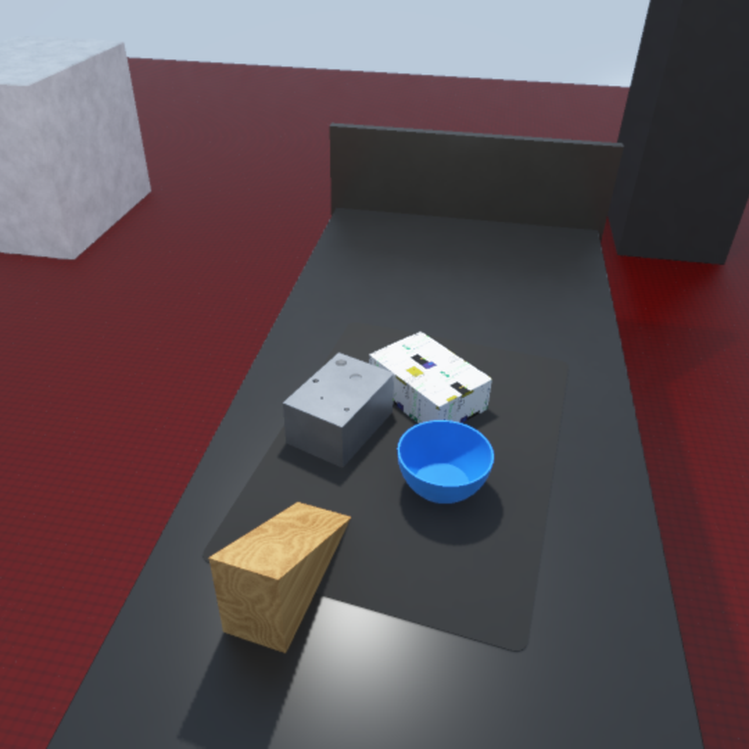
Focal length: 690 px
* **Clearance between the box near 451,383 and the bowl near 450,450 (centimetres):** 3.1
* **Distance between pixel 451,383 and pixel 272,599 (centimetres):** 39.1
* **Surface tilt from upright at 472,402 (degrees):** 0
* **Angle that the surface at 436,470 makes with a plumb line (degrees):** 89
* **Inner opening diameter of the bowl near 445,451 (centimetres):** 10.3
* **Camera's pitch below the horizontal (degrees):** 37
